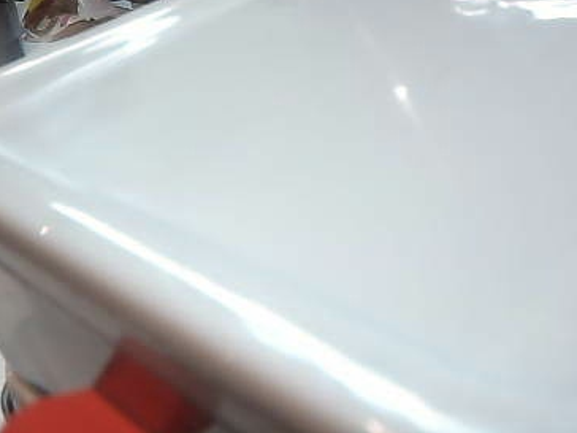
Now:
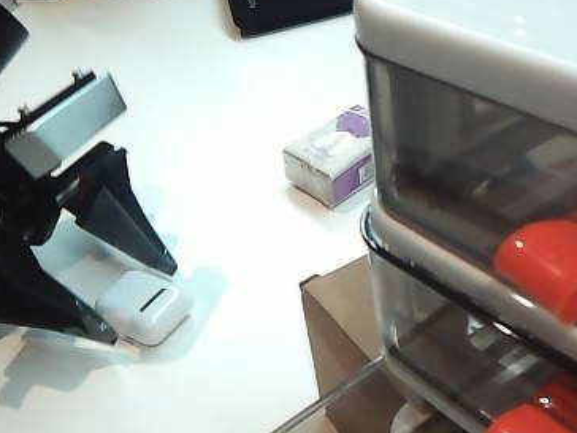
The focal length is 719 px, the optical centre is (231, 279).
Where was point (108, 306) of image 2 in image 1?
out of view
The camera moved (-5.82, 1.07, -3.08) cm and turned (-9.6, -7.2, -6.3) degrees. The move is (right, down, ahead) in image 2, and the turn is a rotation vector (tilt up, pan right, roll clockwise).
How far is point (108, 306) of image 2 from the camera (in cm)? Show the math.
Same point in image 1: out of view, so can't triangulate
Depth ≈ 43.9 cm
